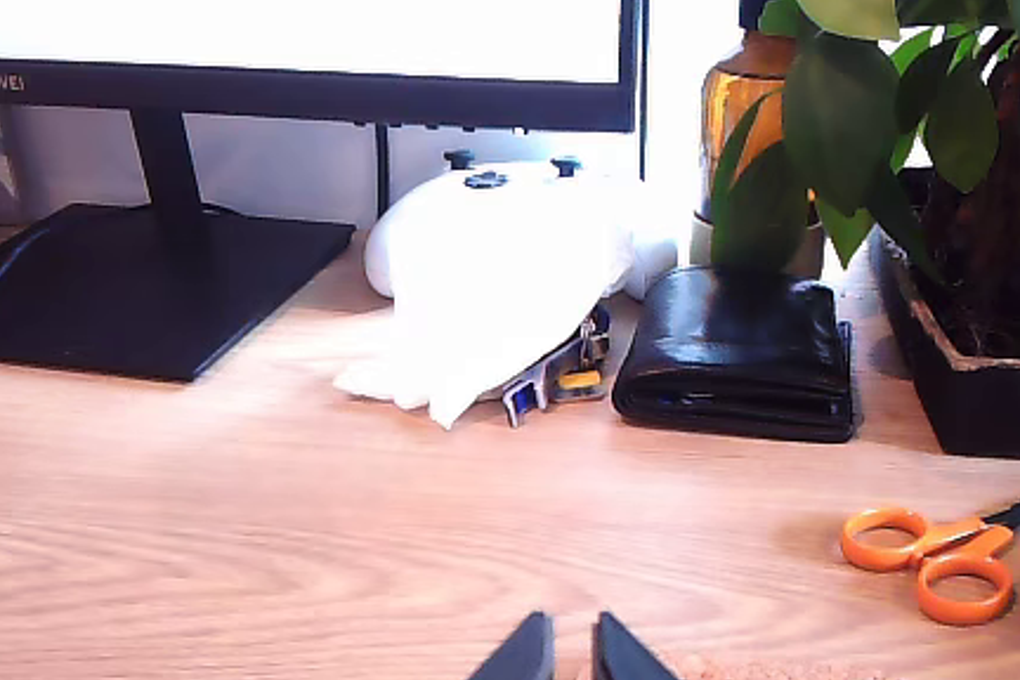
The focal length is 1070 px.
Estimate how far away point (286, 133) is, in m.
0.612
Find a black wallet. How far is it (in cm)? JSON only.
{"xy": [737, 352], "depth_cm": 42.9}
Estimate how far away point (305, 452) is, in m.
0.419
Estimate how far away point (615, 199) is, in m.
0.486
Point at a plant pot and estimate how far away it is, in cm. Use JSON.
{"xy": [995, 407], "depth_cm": 39.0}
